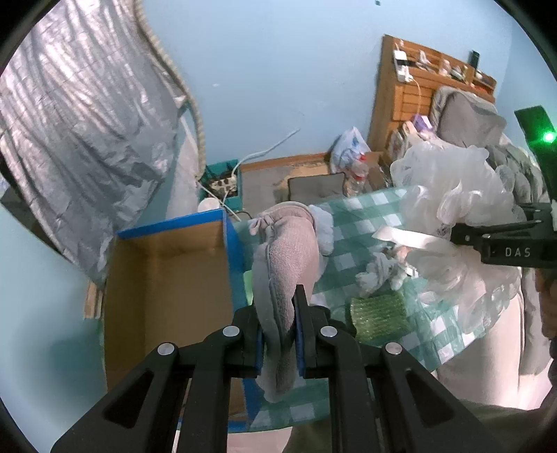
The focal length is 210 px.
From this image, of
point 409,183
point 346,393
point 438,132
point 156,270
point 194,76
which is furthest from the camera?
point 438,132

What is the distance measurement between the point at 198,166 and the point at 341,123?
37.54 inches

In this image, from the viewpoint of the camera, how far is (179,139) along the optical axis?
1019mm

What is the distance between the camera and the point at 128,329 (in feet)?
0.92

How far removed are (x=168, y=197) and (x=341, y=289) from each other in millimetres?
825

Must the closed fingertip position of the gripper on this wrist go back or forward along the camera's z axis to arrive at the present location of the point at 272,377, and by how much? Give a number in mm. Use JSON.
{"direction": "back", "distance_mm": 40}

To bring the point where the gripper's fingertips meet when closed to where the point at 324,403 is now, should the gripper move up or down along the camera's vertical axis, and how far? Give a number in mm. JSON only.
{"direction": "down", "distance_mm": 228}

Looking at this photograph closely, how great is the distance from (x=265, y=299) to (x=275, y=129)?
1316mm

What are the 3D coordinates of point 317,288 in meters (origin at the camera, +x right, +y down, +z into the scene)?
(0.069, 0.092, 0.349)

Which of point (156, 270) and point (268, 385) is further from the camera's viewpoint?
point (156, 270)

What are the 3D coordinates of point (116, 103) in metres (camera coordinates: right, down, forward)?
(-0.456, -0.369, 0.388)

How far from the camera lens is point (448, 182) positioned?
0.410 ft

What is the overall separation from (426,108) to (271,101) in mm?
959

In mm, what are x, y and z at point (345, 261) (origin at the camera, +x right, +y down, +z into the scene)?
(123, 49, 368)

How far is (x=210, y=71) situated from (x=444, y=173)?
45.33 inches

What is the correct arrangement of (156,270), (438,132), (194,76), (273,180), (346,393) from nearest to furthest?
(346,393), (156,270), (194,76), (438,132), (273,180)

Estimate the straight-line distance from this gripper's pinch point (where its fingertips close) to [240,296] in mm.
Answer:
181

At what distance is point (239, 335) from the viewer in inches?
3.01

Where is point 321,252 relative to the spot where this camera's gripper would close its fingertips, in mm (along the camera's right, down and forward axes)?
(76, -3, 226)

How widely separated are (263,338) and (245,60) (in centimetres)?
118.1

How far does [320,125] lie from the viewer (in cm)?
122.3

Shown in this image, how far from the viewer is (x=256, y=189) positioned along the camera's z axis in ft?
4.59

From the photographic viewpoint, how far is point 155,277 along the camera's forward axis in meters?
0.38

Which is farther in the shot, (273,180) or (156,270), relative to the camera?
(273,180)

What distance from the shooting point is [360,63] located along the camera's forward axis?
33.54 inches

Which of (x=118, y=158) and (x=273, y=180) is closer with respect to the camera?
(x=118, y=158)

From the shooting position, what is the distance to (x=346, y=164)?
1.22 metres
